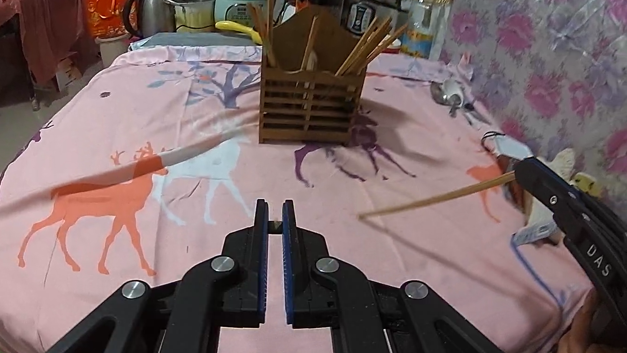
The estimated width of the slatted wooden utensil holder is 14.3 cm.
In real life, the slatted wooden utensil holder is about 20.2 cm long.
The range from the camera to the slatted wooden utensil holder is 40.8 cm.
